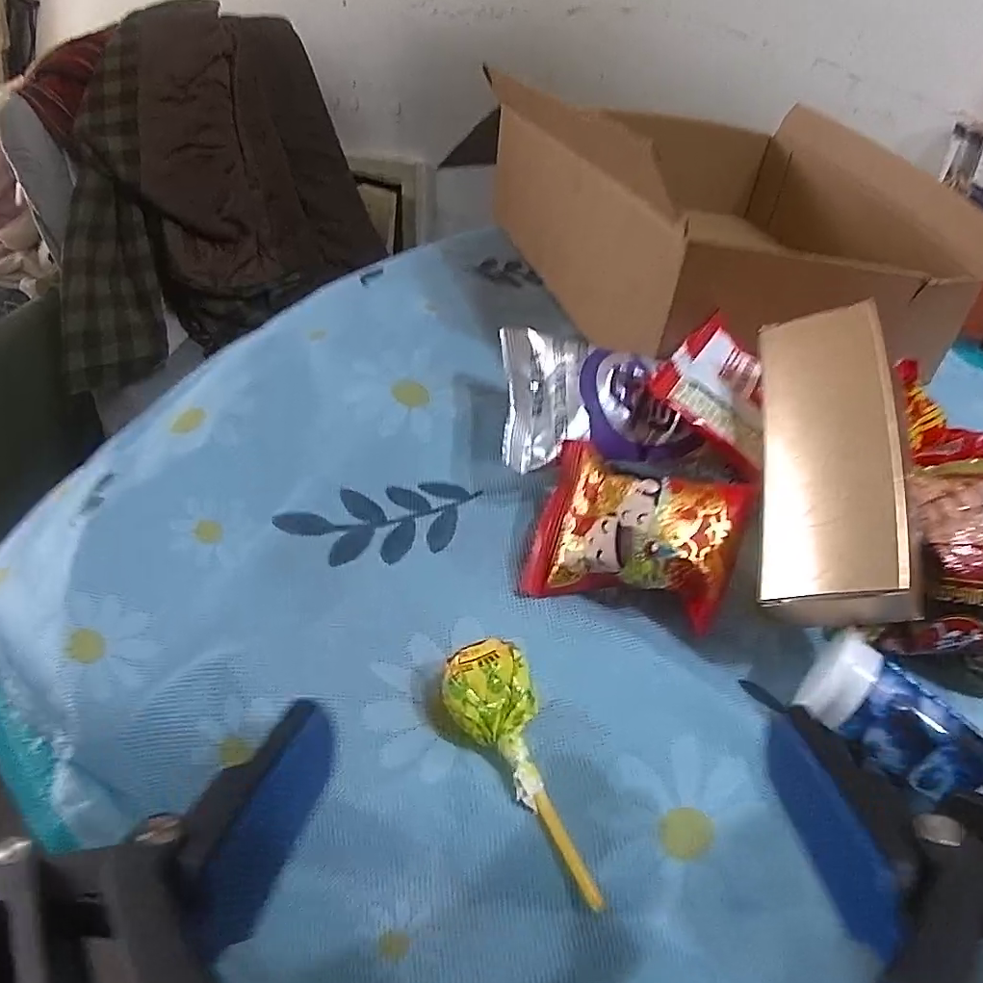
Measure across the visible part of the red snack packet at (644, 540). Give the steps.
Real size ~ 6.3 cm
Edges: (541, 514), (734, 563)
Apparent size = sqrt((734 - 541)**2 + (563 - 514)**2) = 199 px
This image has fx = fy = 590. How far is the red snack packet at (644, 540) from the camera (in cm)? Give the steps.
Depth = focal length * real size / apparent size = 590 * 6.3 / 199 = 18.7 cm
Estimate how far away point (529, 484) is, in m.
0.22
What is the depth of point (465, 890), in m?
0.13
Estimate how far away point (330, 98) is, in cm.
75.7
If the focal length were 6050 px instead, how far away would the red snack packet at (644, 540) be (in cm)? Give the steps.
Depth = focal length * real size / apparent size = 6050 * 6.3 / 199 = 191.5 cm
